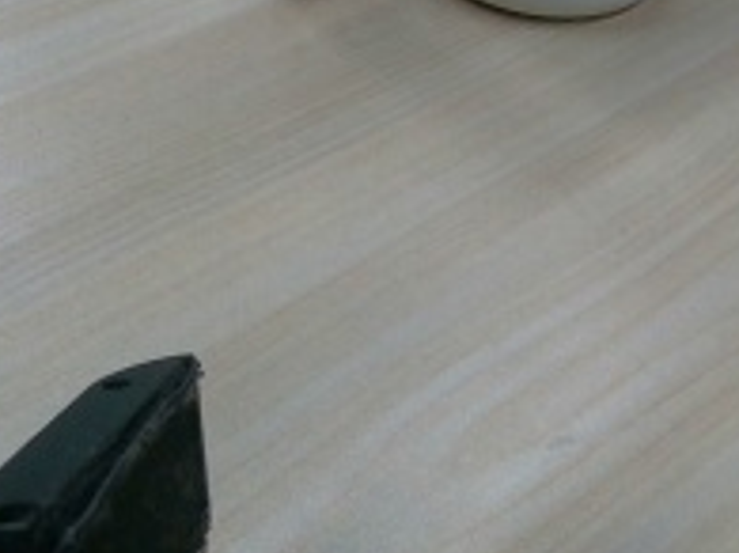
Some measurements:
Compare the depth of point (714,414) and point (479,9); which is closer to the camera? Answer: point (714,414)
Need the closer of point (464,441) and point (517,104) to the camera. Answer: point (464,441)
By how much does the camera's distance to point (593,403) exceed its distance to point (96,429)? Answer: 6.2 centimetres
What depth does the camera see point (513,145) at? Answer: 17.8 centimetres
